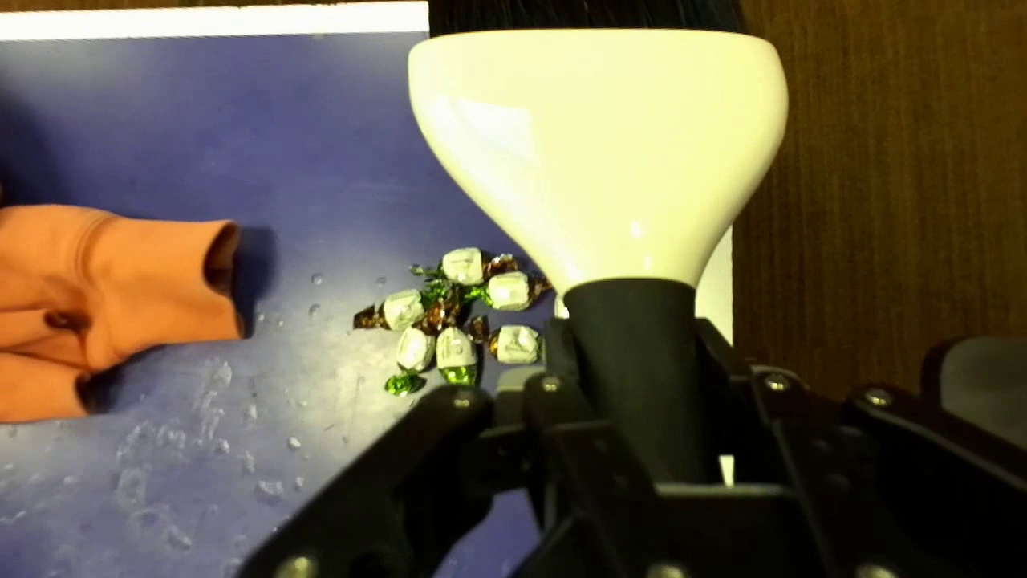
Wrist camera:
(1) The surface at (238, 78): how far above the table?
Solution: approx. 0mm
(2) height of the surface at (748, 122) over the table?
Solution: approx. 184mm
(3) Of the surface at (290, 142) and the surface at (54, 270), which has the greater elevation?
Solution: the surface at (54, 270)
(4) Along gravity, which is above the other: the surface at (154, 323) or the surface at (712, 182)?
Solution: the surface at (712, 182)
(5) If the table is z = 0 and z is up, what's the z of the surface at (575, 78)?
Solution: approx. 189mm
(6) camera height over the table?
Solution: approx. 338mm
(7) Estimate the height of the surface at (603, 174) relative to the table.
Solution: approx. 187mm
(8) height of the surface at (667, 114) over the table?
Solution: approx. 187mm
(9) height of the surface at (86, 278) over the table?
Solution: approx. 35mm
